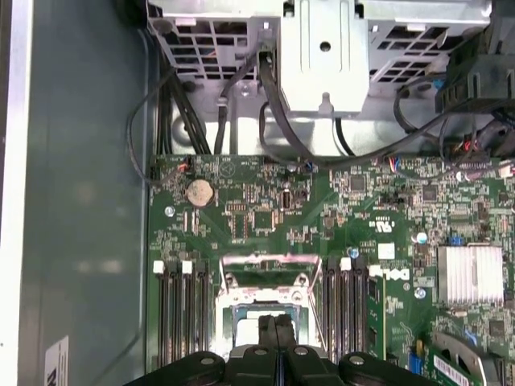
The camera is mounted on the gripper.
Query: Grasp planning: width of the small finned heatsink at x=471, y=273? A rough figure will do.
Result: 5 centimeters.
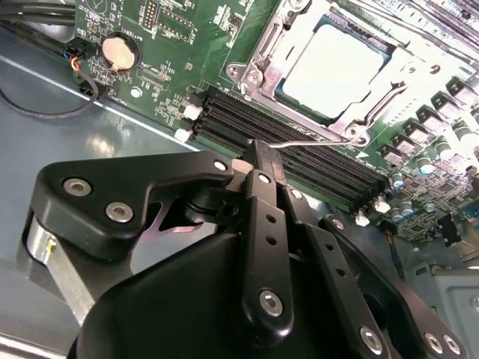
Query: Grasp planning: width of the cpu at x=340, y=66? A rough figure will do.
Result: 4 centimeters.
